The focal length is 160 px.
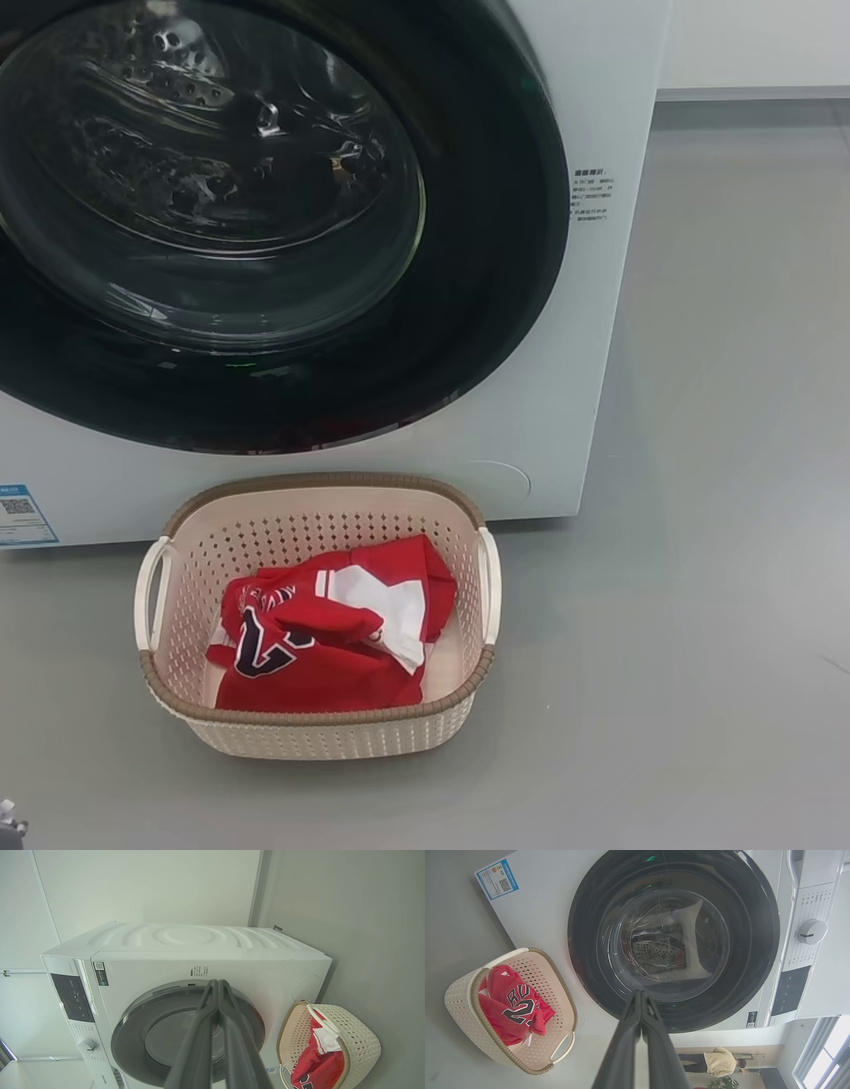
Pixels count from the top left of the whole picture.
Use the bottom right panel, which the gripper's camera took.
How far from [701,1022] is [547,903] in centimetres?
46.9

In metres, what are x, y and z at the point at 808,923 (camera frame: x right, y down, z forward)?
(0.363, -0.114, 0.328)

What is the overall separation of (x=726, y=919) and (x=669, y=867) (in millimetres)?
160

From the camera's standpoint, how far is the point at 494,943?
40.8 cm

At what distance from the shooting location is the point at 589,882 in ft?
0.941

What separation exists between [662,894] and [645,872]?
5.8cm

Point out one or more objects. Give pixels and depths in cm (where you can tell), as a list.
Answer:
- person (720, 1062)
- basket (457, 1006): 27.1 cm
- jersey (511, 1006)
- door (756, 932): 31.4 cm

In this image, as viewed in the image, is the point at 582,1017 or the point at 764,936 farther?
the point at 582,1017

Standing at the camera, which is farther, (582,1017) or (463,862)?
(582,1017)

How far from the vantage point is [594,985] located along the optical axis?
0.421m

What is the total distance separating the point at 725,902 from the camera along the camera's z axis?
1.032 feet

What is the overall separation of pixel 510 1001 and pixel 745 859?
51.3 centimetres

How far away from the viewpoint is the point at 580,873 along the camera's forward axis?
1.043ft

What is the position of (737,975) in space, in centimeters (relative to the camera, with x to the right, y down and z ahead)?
(22.7, -0.4, 36.8)

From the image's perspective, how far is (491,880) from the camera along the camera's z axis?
0.349 metres

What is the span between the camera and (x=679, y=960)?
1.359 feet

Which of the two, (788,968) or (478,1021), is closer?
(478,1021)

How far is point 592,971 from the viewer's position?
399mm
